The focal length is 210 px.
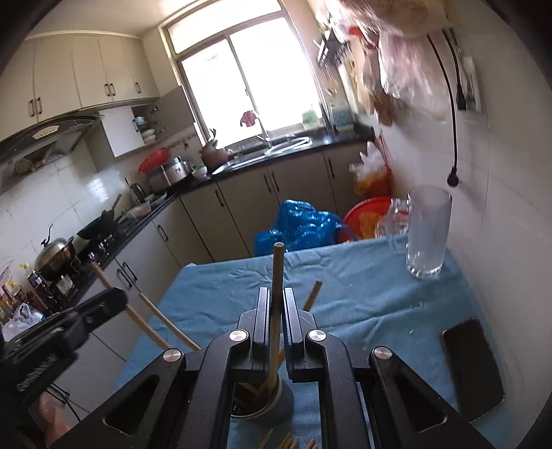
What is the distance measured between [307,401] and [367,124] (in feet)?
4.643

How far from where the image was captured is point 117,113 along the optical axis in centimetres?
111.6

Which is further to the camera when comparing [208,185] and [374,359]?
[208,185]

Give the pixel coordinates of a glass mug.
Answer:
(427, 231)

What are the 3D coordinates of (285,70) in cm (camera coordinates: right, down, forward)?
(11.7, -142.9, 138.5)

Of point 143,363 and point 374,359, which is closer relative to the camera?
point 374,359

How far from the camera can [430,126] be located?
42.9 cm

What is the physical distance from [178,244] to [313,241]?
3.643ft

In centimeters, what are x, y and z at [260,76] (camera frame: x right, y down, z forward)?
(-10.2, -140.3, 144.6)

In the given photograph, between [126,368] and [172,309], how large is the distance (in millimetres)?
195

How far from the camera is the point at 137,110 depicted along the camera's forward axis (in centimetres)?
143.8

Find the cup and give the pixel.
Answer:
(276,402)

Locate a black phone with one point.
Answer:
[472, 362]

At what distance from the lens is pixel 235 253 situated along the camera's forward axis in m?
1.735

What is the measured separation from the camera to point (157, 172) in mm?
1380

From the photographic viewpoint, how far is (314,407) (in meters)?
0.211

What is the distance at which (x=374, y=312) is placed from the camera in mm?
303

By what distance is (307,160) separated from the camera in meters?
1.223

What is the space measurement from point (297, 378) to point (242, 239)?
1589 millimetres

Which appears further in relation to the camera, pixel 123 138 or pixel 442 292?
pixel 123 138
